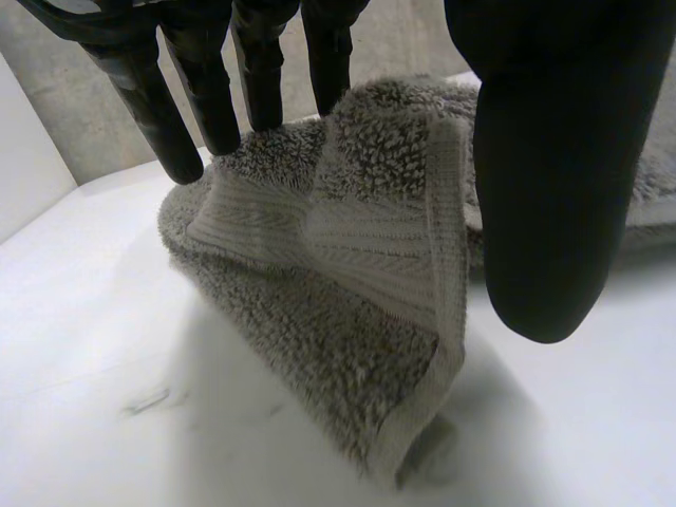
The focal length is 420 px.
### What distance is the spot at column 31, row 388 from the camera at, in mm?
182 mm

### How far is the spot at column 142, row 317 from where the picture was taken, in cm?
21.3 cm

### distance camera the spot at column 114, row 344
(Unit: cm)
19.6 cm

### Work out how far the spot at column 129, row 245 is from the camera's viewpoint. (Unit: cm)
31.3 cm

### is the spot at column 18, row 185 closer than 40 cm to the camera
no

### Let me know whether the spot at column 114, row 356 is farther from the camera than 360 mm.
no

